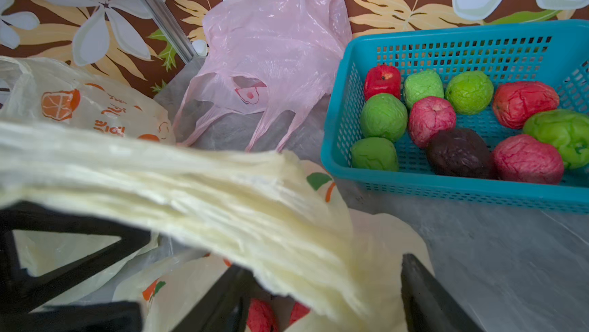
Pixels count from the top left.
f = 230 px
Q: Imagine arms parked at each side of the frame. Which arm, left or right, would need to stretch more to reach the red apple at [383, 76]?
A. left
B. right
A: A. left
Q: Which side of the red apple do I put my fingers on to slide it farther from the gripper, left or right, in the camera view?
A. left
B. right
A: A. left
